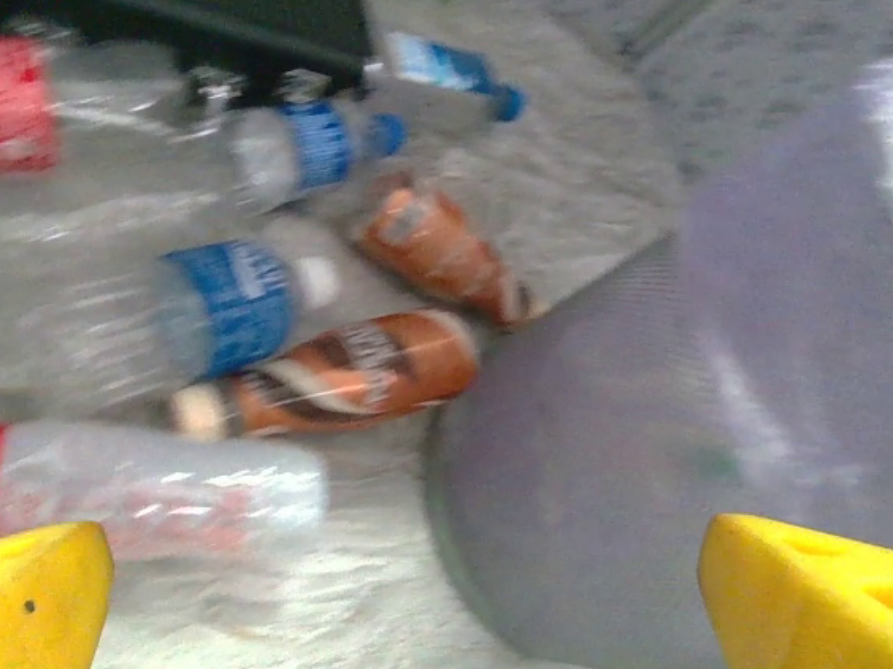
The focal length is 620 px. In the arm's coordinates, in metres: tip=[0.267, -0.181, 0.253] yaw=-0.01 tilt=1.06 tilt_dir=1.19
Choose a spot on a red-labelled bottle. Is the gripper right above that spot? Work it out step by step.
Red-labelled bottle: pixel (116, 487)
Spot straight below the gripper: (109, 618)
Gap right in the picture ≈ -0.015 m
Gap up in the picture ≈ 0.044 m
Picture right, in the arm's axes = (cos(yaw), sin(yaw)) = (cos(-0.01), sin(-0.01)) = (1.000, -0.010)
Picture up, in the arm's axes = (-sin(yaw), cos(yaw)) = (0.010, 1.000)
Move = gap right · picture right + gap up · picture up = -0.015 · (1.000, -0.010) + 0.044 · (0.010, 1.000) = (-0.015, 0.044) m
New position = tip + move = (0.267, -0.181) + (-0.015, 0.044) = (0.252, -0.137) m
Distance to move = √((-0.015)² + 0.044²) = 0.046 m
Lined up (within 0.02 m)? 0.046 ≥ 0.02, so no
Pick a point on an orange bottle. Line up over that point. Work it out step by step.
Orange bottle: pixel (338, 374)
Spot straight below the gripper: (109, 618)
Gap right in the picture ≈ 0.078 m
Gap up in the picture ≈ 0.114 m
Picture right, in the arm's axes = (cos(yaw), sin(yaw)) = (cos(-0.01), sin(-0.01)) = (1.000, -0.010)
Picture up, in the arm's axes = (-sin(yaw), cos(yaw)) = (0.010, 1.000)
Move = gap right · picture right + gap up · picture up = 0.078 · (1.000, -0.010) + 0.114 · (0.010, 1.000) = (0.079, 0.113) m
New position = tip + move = (0.267, -0.181) + (0.079, 0.113) = (0.346, -0.068) m
Distance to move = √(0.079² + 0.113²) = 0.138 m
Lined up already (within 0.02 m)? 0.138 ≥ 0.02, so no
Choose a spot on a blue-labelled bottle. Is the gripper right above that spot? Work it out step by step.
Blue-labelled bottle: pixel (219, 311)
Spot straight below the gripper: (109, 618)
Gap right in the picture ≈ 0.011 m
Gap up in the picture ≈ 0.126 m
Picture right, in the arm's axes = (cos(yaw), sin(yaw)) = (cos(-0.01), sin(-0.01)) = (1.000, -0.010)
Picture up, in the arm's axes = (-sin(yaw), cos(yaw)) = (0.010, 1.000)
Move = gap right · picture right + gap up · picture up = 0.011 · (1.000, -0.010) + 0.126 · (0.010, 1.000) = (0.012, 0.126) m
New position = tip + move = (0.267, -0.181) + (0.012, 0.126) = (0.279, -0.055) m
Distance to move = √(0.012² + 0.126²) = 0.127 m
Lined up (within 0.02 m)? 0.127 ≥ 0.02, so no
